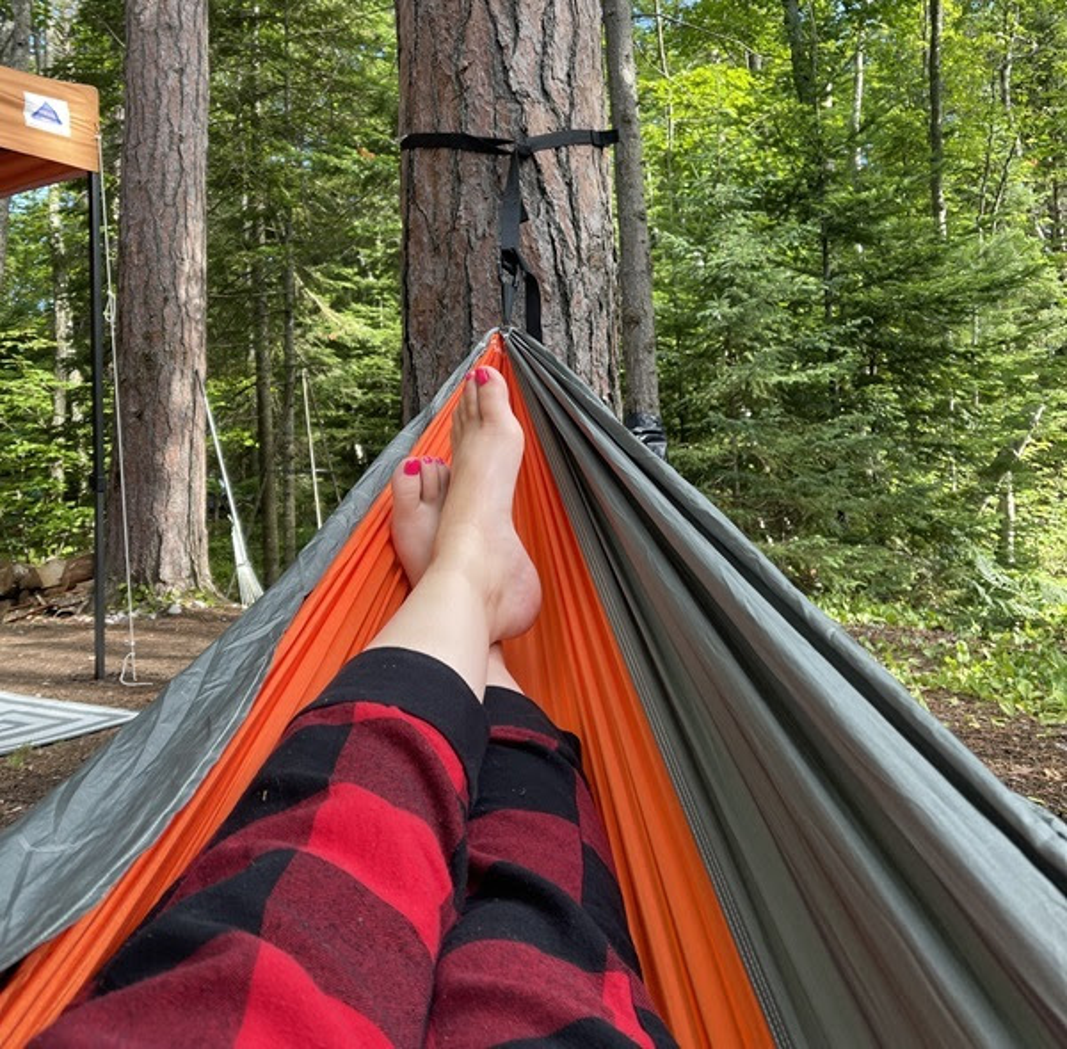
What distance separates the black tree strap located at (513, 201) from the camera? 3.22m.
